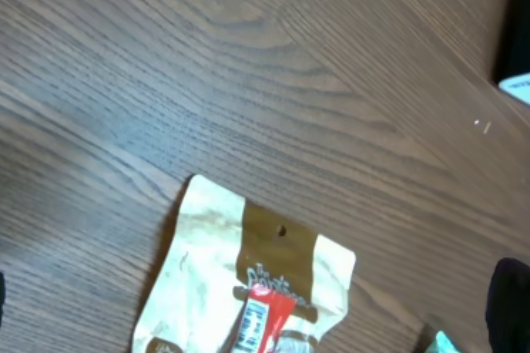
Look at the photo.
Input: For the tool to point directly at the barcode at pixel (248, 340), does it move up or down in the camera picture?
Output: Down
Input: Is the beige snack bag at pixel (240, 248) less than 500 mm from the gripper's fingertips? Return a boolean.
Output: True
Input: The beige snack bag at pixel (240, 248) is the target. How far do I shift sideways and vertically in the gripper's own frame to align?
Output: 1 mm right and 124 mm down
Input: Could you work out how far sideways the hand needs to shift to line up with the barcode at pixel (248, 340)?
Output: 6 mm right
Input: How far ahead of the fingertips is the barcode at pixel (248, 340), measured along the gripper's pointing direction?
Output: Roughly 114 mm
